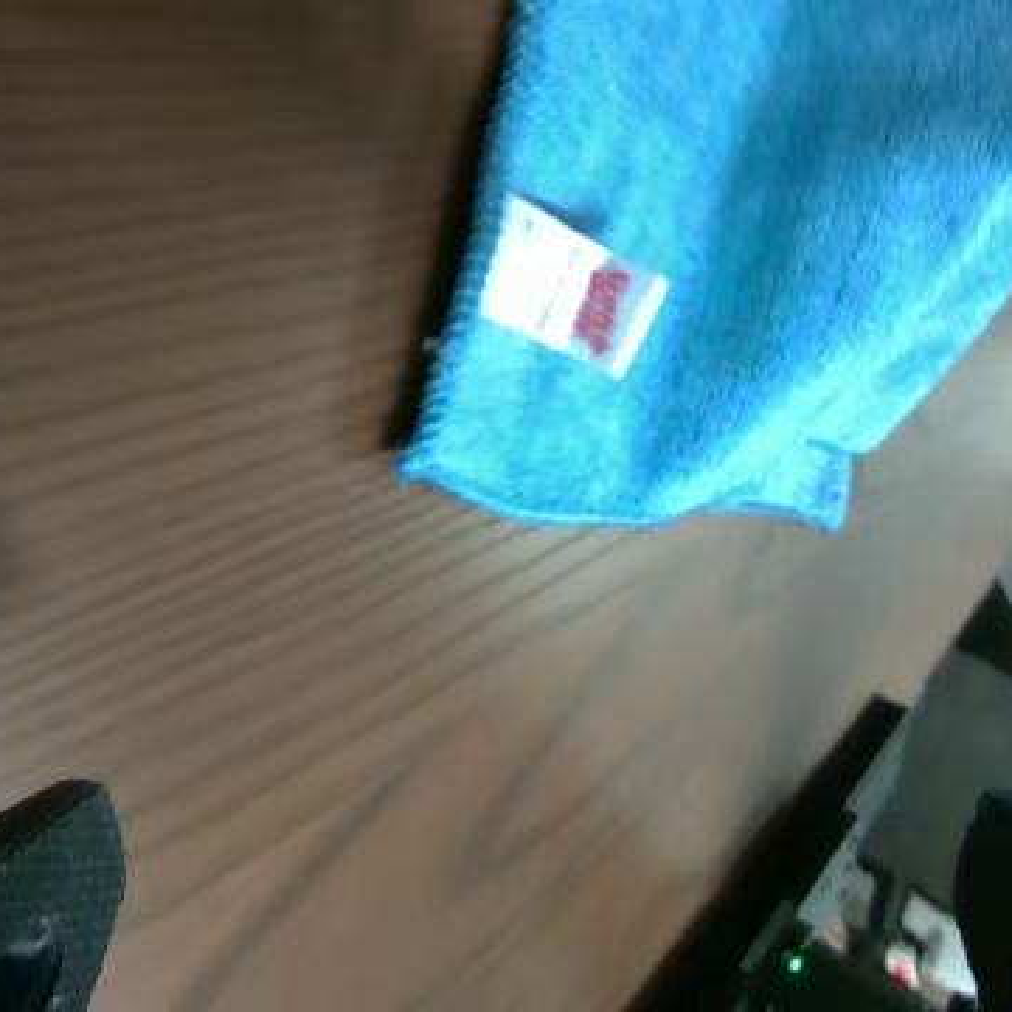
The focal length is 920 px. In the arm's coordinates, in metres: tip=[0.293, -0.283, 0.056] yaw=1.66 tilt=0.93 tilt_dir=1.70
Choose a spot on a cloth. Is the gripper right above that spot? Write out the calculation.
Cloth: at (825, 156)
Spot straight below the gripper: (149, 625)
Gap right in the picture ≈ 0.165 m
Gap up in the picture ≈ 0.059 m
Picture right, in the arm's axes = (cos(yaw), sin(yaw)) = (cos(1.66), sin(1.66)) = (-0.089, 0.996)
Picture up, in the arm's axes = (-sin(yaw), cos(yaw)) = (-0.996, -0.089)
Move = gap right × picture right + gap up × picture up = 0.165 × (-0.089, 0.996) + 0.059 × (-0.996, -0.089) = (-0.073, 0.159) m
New position = tip + move = (0.293, -0.283) + (-0.073, 0.159) = (0.220, -0.124) m
Length of the move = √((-0.073)² + 0.159²) = 0.175 m
Lined up (within 0.02 m)? 0.175 ≥ 0.02, so no
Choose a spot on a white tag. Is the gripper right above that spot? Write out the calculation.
White tag: at (569, 296)
Spot straight below the gripper: (149, 625)
Gap right in the picture ≈ 0.082 m
Gap up in the picture ≈ 0.037 m
Picture right, in the arm's axes = (cos(yaw), sin(yaw)) = (cos(1.66), sin(1.66)) = (-0.089, 0.996)
Picture up, in the arm's axes = (-sin(yaw), cos(yaw)) = (-0.996, -0.089)
Move = gap right × picture right + gap up × picture up = 0.082 × (-0.089, 0.996) + 0.037 × (-0.996, -0.089) = (-0.044, 0.078) m
New position = tip + move = (0.293, -0.283) + (-0.044, 0.078) = (0.249, -0.205) m
Length of the move = √((-0.044)² + 0.078²) = 0.090 m
Lined up (within 0.02 m)? 0.090 ≥ 0.02, so no
